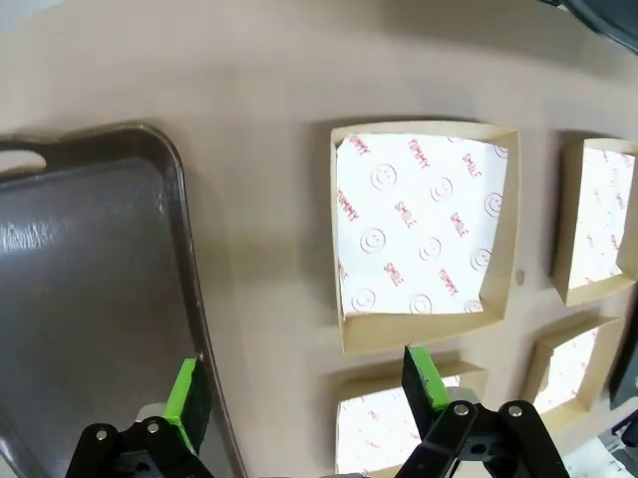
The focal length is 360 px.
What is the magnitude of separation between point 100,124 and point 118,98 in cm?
2.1

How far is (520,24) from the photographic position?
22.0cm

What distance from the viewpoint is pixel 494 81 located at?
0.232m

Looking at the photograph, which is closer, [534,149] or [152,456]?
[152,456]

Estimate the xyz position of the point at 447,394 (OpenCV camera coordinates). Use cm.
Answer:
(4.2, 4.7, 10.2)

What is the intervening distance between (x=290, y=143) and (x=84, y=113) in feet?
0.464

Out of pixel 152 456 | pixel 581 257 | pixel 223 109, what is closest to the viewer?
pixel 152 456

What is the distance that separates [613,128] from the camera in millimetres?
262

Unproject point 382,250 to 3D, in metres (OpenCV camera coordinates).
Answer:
(0.050, 0.003, 0.254)

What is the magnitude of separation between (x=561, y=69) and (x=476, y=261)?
0.632ft

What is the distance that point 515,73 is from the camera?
232mm

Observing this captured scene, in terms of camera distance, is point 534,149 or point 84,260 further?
point 534,149

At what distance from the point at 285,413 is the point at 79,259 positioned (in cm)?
20.4

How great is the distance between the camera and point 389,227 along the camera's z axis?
25.0 cm

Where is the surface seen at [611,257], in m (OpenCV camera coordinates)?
(0.328, 0.012, 0.300)

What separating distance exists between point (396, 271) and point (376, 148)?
0.296 feet

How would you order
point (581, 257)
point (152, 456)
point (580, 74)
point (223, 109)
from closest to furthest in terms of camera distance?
point (152, 456), point (223, 109), point (580, 74), point (581, 257)

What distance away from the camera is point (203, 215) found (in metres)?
0.228

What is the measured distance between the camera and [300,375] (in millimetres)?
274

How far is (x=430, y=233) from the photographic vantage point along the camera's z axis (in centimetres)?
25.7

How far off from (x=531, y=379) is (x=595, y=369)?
0.128 metres

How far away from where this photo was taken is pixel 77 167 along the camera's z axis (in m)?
0.200

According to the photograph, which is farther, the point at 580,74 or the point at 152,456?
the point at 580,74
